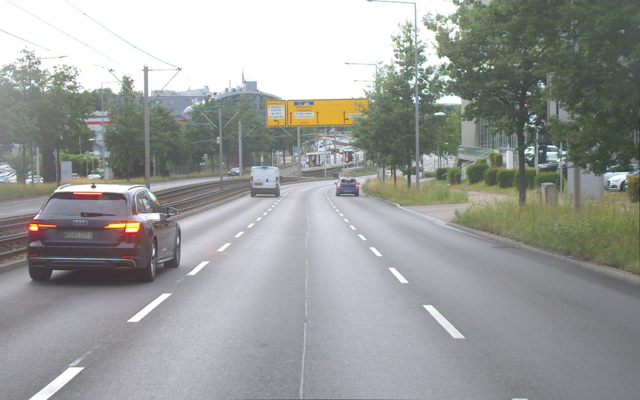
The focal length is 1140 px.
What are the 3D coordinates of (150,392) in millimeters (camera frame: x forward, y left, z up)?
(8234, 1206, -1409)

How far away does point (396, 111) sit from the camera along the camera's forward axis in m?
69.5

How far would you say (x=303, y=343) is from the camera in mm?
10729

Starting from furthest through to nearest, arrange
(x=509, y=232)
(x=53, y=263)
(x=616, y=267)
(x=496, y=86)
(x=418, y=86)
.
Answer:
(x=418, y=86) → (x=496, y=86) → (x=509, y=232) → (x=616, y=267) → (x=53, y=263)

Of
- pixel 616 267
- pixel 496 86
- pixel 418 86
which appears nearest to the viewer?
pixel 616 267

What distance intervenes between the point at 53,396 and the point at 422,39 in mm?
64172

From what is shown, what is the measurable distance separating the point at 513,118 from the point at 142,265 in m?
23.1

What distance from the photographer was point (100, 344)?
10.5 metres

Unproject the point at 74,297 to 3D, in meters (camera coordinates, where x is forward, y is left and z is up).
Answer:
(14.76, 3.15, -1.30)

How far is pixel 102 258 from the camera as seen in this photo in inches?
590

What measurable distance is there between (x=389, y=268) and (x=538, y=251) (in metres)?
5.68

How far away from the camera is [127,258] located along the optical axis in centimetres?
1499

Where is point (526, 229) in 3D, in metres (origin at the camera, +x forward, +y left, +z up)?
(28.12, -5.13, -0.82)

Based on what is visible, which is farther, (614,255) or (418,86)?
(418,86)

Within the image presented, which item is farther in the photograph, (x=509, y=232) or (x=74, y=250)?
(x=509, y=232)

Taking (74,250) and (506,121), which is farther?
(506,121)

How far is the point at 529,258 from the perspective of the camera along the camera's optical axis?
22.2m

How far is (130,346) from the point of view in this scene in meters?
10.5

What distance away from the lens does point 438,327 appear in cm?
1193

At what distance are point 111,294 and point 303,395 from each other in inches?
286

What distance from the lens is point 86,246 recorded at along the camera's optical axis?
15006mm

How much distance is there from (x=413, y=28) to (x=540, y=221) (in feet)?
144

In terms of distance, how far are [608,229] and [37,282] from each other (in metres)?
12.6
